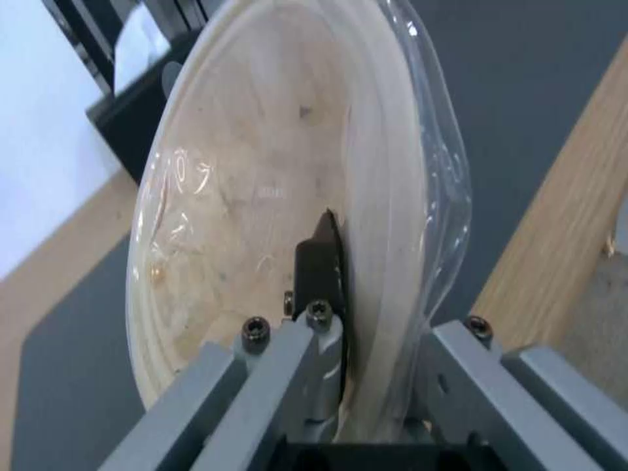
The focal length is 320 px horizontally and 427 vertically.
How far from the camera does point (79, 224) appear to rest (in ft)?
1.708

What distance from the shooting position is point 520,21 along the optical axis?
0.318 meters

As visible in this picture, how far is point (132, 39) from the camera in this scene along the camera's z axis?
1.611ft

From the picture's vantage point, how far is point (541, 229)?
18.9 cm

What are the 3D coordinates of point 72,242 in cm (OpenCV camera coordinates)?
(-37.7, 0.8, 48.7)

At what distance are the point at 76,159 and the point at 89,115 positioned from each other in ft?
0.354

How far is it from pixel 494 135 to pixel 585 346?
0.837 meters

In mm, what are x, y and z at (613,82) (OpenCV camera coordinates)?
(218, -83, 229)

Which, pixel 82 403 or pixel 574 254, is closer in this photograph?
pixel 574 254

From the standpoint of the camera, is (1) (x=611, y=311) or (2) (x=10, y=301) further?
(1) (x=611, y=311)

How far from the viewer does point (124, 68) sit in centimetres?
48.3

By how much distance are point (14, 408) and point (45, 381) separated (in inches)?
1.31

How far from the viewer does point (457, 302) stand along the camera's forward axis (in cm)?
18.6

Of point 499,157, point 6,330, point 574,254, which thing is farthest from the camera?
point 6,330

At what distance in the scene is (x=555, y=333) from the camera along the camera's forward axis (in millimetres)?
161

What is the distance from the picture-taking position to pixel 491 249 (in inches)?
7.69

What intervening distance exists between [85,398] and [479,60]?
1.407 ft

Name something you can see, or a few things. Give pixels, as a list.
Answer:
- bowl (261, 195)
